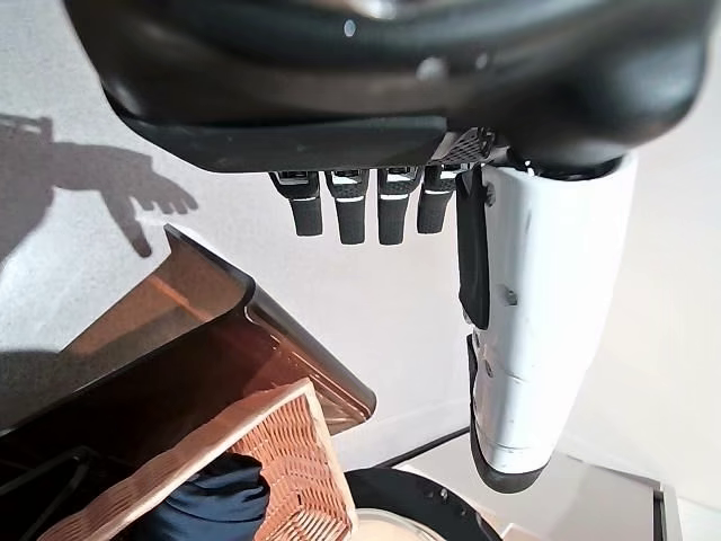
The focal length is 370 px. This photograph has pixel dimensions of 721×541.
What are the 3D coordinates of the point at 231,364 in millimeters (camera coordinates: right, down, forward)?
(-129, 91, 335)

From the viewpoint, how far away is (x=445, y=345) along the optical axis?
1.279 meters

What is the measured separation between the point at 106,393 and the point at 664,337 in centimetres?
128.8

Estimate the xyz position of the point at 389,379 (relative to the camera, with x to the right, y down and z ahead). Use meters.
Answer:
(0.051, 0.329, 1.057)

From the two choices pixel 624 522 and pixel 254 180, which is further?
pixel 624 522

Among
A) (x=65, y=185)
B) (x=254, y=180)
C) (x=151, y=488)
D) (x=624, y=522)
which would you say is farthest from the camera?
(x=624, y=522)

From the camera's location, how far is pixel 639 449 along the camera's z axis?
115.6cm

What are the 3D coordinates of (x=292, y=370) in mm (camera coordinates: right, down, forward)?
(-78, 102, 358)

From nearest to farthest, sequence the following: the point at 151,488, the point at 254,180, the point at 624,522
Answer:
the point at 151,488
the point at 254,180
the point at 624,522

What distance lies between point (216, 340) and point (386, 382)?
2.635 ft

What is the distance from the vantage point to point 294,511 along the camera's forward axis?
1.375ft

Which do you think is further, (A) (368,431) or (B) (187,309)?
(A) (368,431)

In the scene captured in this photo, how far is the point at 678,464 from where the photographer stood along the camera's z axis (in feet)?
3.588

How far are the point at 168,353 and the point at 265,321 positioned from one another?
0.093 m

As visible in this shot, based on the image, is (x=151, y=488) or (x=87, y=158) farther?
(x=87, y=158)

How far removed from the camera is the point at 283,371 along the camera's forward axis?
1.167ft

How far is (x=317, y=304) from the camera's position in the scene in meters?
0.796

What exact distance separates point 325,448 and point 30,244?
0.421 meters

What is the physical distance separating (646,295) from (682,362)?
213 millimetres

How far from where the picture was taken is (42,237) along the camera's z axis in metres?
0.435

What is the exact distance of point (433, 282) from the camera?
112.9cm

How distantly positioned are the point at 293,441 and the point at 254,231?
0.392 metres

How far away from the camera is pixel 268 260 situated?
684 mm
